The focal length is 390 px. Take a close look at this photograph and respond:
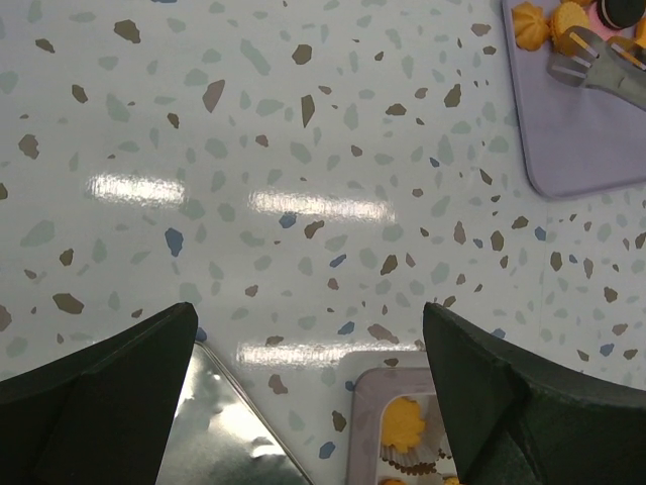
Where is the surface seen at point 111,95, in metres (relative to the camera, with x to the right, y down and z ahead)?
(-0.159, -0.110, 0.285)

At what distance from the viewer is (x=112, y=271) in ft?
0.941

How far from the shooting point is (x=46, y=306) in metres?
0.276

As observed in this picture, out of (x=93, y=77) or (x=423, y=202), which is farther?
(x=423, y=202)

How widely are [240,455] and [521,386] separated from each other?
0.959ft

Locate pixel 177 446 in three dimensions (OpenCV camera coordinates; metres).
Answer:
(-0.117, 0.154, 0.299)

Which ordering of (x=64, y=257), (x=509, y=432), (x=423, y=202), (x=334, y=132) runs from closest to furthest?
(x=509, y=432) < (x=64, y=257) < (x=334, y=132) < (x=423, y=202)

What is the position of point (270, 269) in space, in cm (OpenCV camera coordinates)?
(-4.8, 1.9, 31.5)

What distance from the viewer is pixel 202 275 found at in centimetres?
30.3

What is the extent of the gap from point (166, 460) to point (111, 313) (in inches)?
4.71

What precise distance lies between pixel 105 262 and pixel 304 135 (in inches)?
7.04

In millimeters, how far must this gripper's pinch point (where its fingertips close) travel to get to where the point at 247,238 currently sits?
174

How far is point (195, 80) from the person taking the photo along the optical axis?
0.980 ft

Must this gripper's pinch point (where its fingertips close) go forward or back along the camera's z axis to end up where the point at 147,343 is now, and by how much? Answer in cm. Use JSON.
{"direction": "back", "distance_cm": 4.1}

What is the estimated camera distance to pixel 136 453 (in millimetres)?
101

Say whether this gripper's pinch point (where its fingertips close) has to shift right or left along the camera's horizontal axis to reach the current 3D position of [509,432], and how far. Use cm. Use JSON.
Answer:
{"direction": "right", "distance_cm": 4.6}

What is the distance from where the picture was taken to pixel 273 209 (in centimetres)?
31.5

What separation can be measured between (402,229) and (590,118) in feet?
0.764

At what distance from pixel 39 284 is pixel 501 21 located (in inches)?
17.51

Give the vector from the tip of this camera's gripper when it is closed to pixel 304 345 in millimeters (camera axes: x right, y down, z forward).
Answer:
(-12, 57, 175)

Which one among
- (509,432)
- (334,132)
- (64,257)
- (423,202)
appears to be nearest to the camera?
(509,432)

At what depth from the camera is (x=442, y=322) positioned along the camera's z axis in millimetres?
124

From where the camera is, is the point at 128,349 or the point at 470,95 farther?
the point at 470,95

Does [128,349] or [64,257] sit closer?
[128,349]

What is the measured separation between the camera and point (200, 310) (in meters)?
0.303

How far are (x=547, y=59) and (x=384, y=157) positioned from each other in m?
0.197

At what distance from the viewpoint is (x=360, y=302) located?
1.098ft
